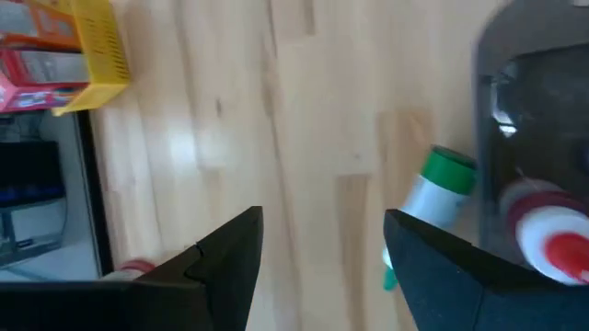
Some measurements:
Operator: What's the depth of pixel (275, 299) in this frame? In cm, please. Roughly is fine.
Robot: 32 cm
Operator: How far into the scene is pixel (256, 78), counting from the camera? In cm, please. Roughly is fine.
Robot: 30 cm
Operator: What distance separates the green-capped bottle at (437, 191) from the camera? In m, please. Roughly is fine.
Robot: 0.20 m
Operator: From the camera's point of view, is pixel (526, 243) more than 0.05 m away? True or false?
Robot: true
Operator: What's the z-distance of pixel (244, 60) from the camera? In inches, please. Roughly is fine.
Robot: 12 in
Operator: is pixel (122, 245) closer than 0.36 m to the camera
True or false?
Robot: false
